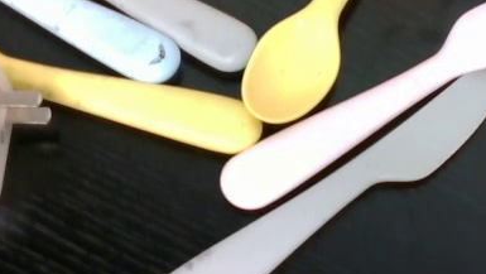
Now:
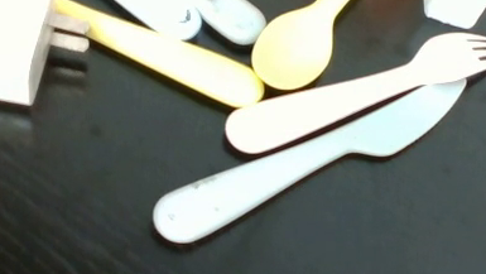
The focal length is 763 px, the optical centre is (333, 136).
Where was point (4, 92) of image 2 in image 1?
out of view
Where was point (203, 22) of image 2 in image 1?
[183, 53]
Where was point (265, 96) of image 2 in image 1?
[263, 134]
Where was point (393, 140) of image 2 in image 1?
[427, 158]
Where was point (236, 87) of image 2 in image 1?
[228, 129]
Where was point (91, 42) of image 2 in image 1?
[55, 108]
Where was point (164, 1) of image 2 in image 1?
[133, 40]
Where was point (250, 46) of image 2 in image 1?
[240, 72]
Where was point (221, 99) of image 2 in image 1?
[212, 146]
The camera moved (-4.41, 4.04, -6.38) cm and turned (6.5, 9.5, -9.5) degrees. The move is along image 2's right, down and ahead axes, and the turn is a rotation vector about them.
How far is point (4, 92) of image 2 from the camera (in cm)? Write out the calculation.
Match in image 1: out of view, so can't triangulate
Estimated depth: about 29.8 cm
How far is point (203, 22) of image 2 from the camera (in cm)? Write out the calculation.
Match in image 1: (183, 53)
Lens distortion: small
Corrected for the turn = (183, 53) rotated by (-6.5, -9.5, 9.5) degrees = (58, 103)
Shift in x = 58 - 203 = -145 px
Pixels from centre = 58 - 333 = -275 px
Depth = (focal length * move right - pixels from centre * move ahead) / shift = (763 * (-4.41) - (-275) * (-6.38)) / (-145) = (-3364.83 - 1754.5) / (-145) = -5119.33 / (-145) = 35.3 cm
